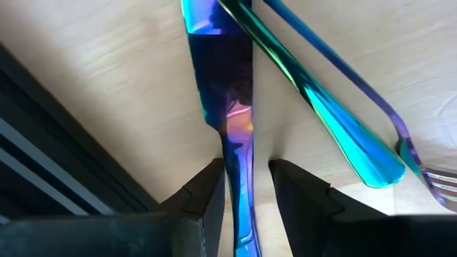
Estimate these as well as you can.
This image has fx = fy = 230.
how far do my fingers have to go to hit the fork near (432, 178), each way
Right by 0.090 m, down by 0.006 m and forward by 0.002 m.
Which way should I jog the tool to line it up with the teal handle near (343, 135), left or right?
Right.
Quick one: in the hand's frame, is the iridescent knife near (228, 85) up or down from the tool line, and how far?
Up by 0.043 m.
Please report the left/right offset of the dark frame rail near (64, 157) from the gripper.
Left by 0.079 m.
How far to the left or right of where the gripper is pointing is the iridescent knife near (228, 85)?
Left by 0.011 m.
